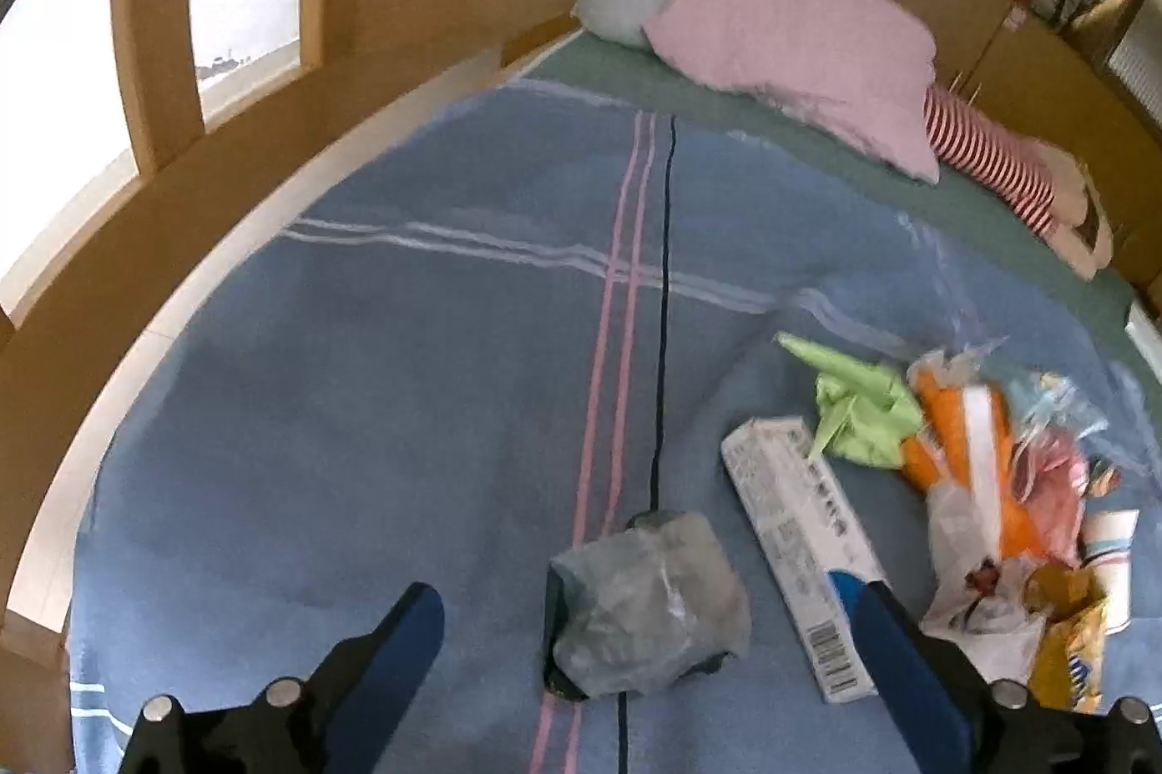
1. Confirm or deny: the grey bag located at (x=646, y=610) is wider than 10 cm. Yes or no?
no
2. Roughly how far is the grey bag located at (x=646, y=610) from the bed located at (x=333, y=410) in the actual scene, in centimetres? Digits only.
16.8
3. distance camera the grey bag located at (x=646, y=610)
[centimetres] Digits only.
15.5
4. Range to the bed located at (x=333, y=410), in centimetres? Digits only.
20.6
